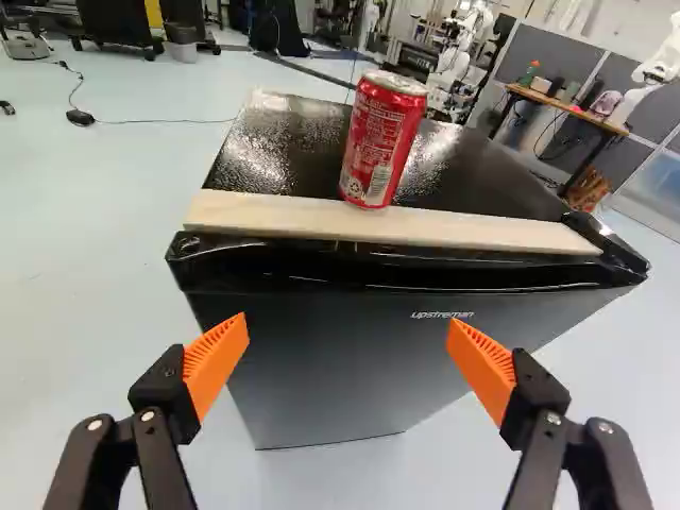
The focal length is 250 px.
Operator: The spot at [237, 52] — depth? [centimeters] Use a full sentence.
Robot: In camera coordinates, the spot at [237, 52] has a depth of 405.1 centimeters.
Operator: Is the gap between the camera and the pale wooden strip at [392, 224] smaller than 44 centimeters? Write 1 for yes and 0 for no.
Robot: 1
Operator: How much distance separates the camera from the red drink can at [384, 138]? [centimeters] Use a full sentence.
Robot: The red drink can at [384, 138] is at a depth of 20.3 centimeters.
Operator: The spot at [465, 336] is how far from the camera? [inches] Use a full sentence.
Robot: In camera coordinates, the spot at [465, 336] has a depth of 6.3 inches.
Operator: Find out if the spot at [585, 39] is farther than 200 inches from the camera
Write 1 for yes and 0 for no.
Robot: 0
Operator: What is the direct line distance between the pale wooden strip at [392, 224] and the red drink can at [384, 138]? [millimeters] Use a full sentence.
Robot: From the pale wooden strip at [392, 224] to the red drink can at [384, 138] it is 78 millimeters.
